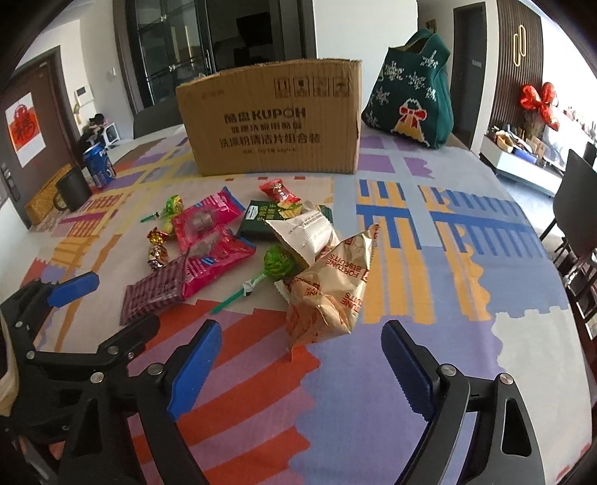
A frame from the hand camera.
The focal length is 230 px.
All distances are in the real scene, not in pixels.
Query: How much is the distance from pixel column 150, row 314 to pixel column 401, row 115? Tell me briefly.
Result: Straight line: 44.9 cm.
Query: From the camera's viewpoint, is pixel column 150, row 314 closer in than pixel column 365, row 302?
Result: Yes
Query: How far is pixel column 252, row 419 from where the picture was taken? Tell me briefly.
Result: Roughly 11.5 cm.
